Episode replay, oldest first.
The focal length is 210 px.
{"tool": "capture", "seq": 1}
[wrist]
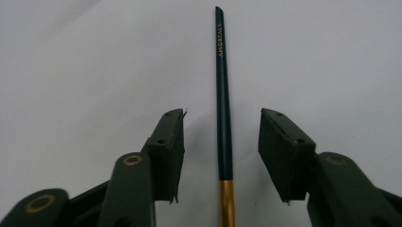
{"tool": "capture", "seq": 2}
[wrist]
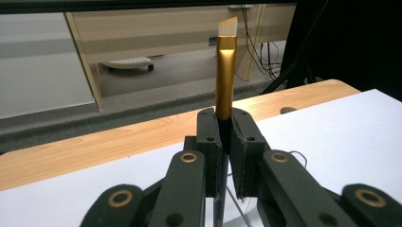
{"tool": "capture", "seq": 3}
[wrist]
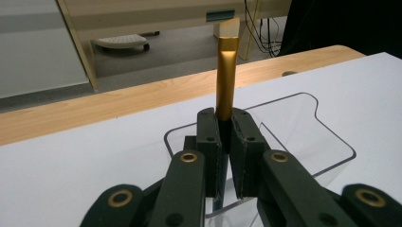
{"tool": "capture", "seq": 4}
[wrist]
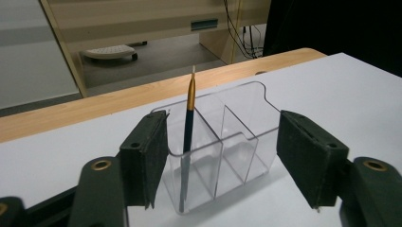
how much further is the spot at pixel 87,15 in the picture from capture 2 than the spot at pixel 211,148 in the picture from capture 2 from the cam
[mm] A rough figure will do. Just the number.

956

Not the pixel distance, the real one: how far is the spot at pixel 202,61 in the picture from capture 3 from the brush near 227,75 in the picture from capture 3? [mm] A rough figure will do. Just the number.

1570

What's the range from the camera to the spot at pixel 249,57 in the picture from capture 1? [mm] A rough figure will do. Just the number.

131

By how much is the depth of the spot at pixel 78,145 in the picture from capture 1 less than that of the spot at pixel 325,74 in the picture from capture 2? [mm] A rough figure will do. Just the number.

1265

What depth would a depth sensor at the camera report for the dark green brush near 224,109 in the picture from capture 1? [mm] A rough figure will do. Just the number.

122

